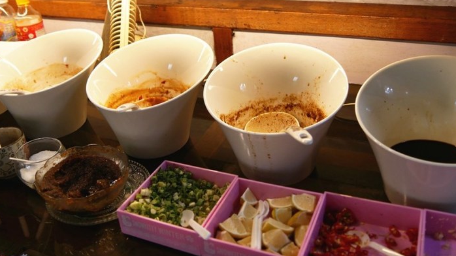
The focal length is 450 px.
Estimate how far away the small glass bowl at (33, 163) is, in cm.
78.1
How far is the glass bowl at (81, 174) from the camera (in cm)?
74.2
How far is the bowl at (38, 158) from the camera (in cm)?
78.1
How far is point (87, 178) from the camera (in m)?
0.720
